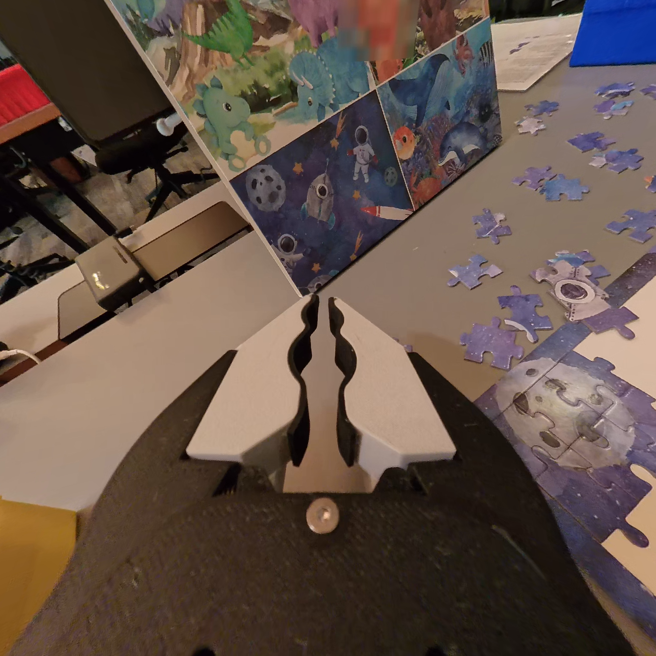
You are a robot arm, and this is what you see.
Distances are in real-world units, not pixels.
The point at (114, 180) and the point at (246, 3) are 3.48 meters apart.
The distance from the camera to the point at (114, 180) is 2.70 meters.
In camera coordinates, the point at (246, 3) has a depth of 0.17 meters.
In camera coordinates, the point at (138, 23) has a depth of 0.15 meters.
